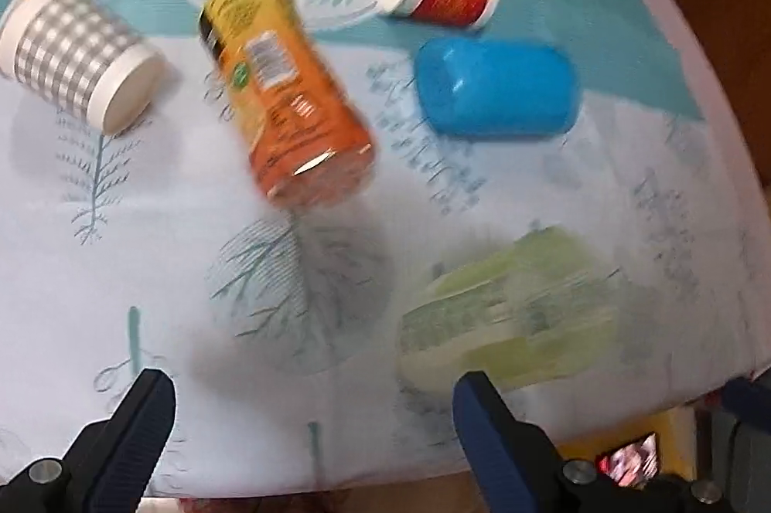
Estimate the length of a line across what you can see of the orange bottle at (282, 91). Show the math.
True size ≈ 5.5 cm
Opposite edges: (232, 109), (331, 74)
Size in pixels = √((331 − 232)² + (109 − 74)²) = 105 px
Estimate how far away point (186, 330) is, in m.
0.238
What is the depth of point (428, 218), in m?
0.290
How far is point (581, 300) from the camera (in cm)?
16.2
